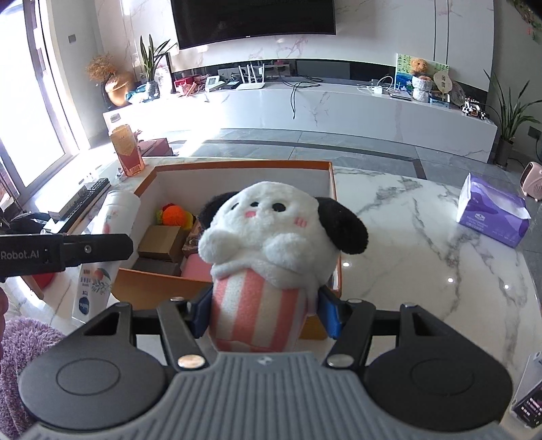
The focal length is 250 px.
The plush at [271, 237] appears at a camera distance of 0.11 m.
The surface at [219, 37] and the surface at [268, 327] differ in depth, and the closer of them is the surface at [268, 327].
The depth of the surface at [307, 286] is 0.11 m.
Of the two, the surface at [437, 156] and the surface at [179, 47], the one nearest the camera is the surface at [437, 156].
The estimated depth of the surface at [294, 34] from the camera is 1.39 m.
Straight-line distance, the plush at [271, 237] to the surface at [135, 54]: 2.62 m.
The surface at [437, 156] and the surface at [307, 286] sit about 1.71 m from each other.
